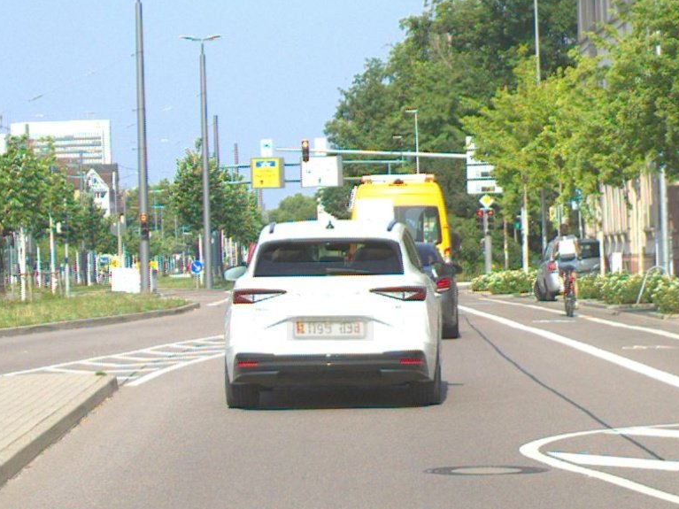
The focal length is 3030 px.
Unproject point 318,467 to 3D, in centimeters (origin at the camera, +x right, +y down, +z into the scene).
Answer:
(-14, 140, 2006)

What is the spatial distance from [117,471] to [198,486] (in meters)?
1.62

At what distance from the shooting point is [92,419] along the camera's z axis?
925 inches

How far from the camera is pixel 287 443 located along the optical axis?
2254cm

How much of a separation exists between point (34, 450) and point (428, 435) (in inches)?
156

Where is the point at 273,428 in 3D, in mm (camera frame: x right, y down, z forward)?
(-527, 1369, 23956)

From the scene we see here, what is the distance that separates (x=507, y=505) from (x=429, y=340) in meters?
7.39

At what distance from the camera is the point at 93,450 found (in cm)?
2192

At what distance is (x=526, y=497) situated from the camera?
17.6 metres

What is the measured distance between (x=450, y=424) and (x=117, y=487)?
6.05 metres

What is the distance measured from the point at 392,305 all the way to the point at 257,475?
17.9 feet

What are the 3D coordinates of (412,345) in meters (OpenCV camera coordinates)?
(0.59, 0.74, 24.62)

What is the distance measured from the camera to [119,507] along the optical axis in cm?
1726

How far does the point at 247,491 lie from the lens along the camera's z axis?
18302 millimetres

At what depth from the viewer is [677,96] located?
56.4 meters

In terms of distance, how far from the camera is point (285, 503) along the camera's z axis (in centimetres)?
1760

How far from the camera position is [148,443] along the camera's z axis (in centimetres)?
2271
